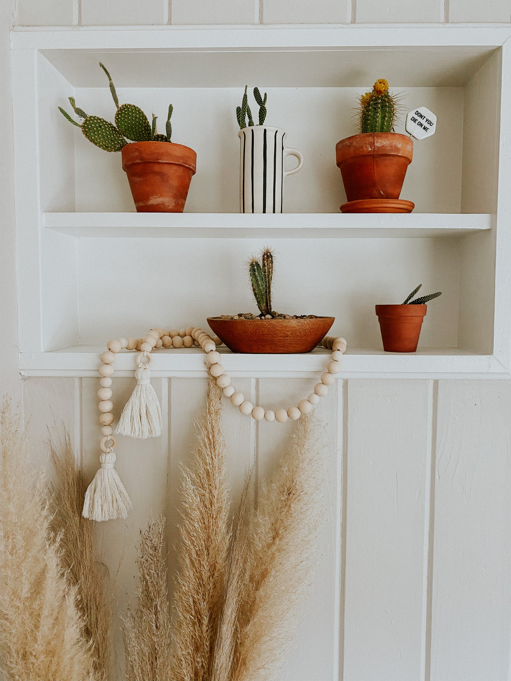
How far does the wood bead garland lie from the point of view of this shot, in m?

0.678

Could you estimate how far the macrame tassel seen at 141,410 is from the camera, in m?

0.675

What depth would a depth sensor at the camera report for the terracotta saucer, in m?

0.686

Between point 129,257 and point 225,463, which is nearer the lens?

point 225,463

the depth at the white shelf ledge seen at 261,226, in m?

0.678

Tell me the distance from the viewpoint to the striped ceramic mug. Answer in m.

0.702

